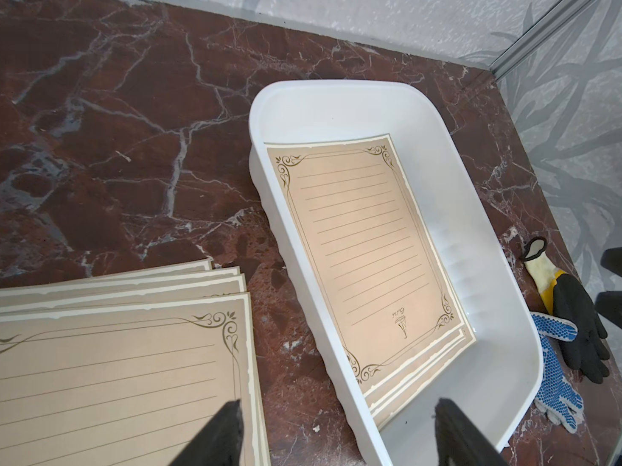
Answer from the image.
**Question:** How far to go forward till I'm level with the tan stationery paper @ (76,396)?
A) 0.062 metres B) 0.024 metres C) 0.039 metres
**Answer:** A

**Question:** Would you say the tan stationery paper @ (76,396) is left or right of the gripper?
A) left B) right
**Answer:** A

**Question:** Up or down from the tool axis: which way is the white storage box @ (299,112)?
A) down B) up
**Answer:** B

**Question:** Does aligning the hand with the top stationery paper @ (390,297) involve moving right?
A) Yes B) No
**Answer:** A

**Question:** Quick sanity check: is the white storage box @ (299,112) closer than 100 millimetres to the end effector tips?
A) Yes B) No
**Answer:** B

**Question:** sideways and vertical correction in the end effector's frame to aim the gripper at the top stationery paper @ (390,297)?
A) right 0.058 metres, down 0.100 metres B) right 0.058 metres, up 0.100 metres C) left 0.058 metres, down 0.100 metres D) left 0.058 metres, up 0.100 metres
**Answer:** A

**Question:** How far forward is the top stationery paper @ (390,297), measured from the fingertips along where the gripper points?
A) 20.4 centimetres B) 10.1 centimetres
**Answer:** A

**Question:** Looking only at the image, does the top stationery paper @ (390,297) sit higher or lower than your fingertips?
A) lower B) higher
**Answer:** B

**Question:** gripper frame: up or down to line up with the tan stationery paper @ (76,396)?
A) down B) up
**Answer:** A

